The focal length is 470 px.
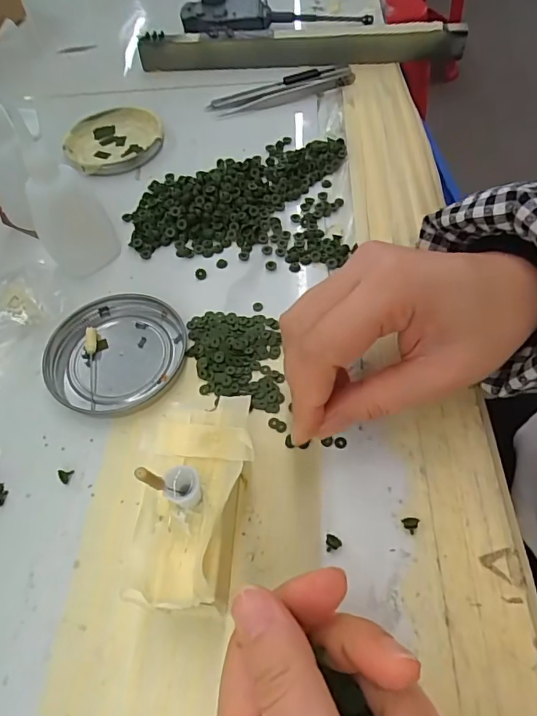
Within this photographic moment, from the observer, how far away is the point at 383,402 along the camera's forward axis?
20.6cm

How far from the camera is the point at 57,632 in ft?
0.66

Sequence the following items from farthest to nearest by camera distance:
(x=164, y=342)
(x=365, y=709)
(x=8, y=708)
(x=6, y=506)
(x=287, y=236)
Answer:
(x=287, y=236) > (x=164, y=342) > (x=6, y=506) > (x=8, y=708) > (x=365, y=709)

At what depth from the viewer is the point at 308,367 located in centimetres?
19.1

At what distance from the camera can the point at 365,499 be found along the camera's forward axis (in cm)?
22.2

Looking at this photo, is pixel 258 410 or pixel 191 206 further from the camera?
pixel 191 206

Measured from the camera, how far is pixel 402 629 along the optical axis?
0.632 feet

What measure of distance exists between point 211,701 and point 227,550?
56mm

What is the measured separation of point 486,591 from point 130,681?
149 millimetres

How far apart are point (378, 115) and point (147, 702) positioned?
0.41 metres

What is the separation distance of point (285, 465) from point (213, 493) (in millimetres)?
48

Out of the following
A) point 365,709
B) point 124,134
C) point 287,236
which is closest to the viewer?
point 365,709

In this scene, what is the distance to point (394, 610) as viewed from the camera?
0.644ft

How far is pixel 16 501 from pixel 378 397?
0.18 meters

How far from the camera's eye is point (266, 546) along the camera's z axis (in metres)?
0.21

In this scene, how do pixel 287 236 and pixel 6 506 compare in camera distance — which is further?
pixel 287 236

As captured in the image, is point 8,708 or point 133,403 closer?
point 8,708

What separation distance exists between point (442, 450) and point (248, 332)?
12.1cm

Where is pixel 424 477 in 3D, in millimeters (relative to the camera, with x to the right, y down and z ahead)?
(73, 57, 224)

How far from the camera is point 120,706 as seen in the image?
0.605ft

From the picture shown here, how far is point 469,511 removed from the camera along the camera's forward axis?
214mm

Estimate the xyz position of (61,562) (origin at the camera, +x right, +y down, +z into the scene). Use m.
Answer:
(-0.094, 0.093, 0.215)

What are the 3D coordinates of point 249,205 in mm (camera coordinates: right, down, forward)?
(-13, -105, 326)
